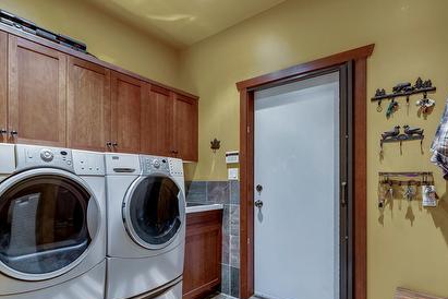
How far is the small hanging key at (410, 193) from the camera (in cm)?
176.7
